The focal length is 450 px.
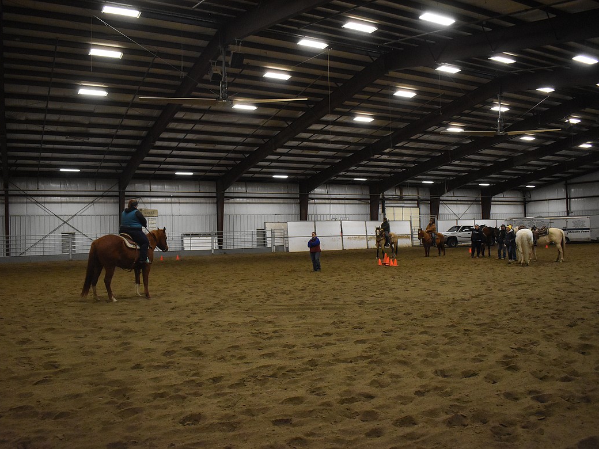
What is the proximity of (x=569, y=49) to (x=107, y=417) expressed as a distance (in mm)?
20438

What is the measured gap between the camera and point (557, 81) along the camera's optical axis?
1882cm

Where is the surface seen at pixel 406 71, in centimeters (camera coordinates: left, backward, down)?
(-489, -2029, -696)

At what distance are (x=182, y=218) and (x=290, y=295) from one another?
25.2m

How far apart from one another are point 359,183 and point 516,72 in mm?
21260

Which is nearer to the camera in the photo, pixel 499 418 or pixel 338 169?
pixel 499 418

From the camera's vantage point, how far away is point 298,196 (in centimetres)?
3794

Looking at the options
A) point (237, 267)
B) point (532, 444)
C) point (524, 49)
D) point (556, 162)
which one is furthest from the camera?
point (556, 162)

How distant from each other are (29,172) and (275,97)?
1751 centimetres

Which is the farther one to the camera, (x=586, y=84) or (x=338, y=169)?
(x=338, y=169)

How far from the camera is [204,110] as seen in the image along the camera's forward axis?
73.9 feet

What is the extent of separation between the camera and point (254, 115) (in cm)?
2421

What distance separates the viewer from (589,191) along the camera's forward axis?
4517 cm

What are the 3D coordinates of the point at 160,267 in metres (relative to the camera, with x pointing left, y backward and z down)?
(5.81, -18.65, 1.81)

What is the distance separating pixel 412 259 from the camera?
68.0 feet

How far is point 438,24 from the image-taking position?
15.4m

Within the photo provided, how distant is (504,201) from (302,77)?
37234 millimetres

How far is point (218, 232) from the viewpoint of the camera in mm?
32961

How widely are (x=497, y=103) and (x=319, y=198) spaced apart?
17434 mm

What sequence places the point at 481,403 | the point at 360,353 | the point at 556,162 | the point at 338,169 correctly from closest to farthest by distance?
the point at 481,403
the point at 360,353
the point at 338,169
the point at 556,162

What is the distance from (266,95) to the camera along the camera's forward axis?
70.6 ft

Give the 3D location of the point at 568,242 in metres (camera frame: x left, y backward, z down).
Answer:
(-20.88, -34.51, 1.36)

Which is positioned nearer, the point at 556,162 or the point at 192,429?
the point at 192,429
